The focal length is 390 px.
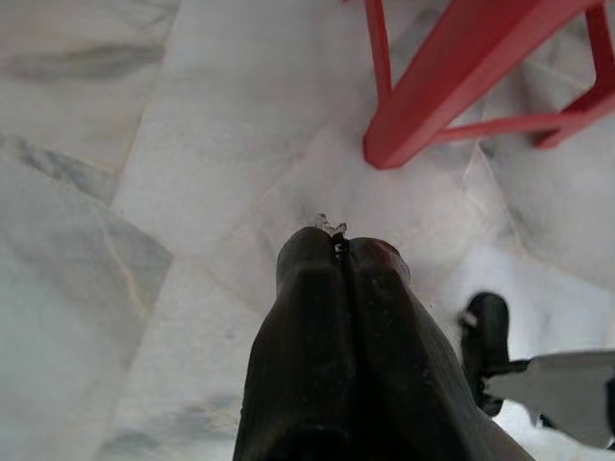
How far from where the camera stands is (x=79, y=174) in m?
0.637

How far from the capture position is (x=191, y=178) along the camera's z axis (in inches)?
25.22

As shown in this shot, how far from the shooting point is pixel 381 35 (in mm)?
525

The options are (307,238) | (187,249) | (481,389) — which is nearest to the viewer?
(307,238)

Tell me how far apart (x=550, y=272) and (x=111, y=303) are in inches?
28.24

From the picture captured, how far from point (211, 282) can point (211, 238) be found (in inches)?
2.81

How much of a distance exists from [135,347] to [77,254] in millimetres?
177

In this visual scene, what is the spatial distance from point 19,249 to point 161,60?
15.17 inches

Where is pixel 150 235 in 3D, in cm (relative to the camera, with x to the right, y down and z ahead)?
(-25.9, 1.3, 63.4)

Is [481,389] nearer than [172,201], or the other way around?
[481,389]

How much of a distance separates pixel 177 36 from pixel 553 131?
24.54 inches

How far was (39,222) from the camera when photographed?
63.1cm

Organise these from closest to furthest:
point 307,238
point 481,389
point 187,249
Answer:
point 307,238 < point 481,389 < point 187,249

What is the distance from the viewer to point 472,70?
0.355 meters

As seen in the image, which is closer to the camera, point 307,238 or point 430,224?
point 307,238

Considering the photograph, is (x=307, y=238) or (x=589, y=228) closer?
(x=307, y=238)

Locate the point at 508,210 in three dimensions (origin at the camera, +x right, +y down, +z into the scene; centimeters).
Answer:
(33.1, -2.9, 64.9)

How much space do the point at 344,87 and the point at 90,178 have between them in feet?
1.450

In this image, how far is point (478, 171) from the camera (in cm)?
65.0

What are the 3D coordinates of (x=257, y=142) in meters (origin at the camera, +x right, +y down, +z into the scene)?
(-0.087, -0.141, 0.645)

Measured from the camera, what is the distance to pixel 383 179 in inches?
25.35

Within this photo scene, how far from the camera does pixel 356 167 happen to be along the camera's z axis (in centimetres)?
64.4

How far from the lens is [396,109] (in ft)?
1.622
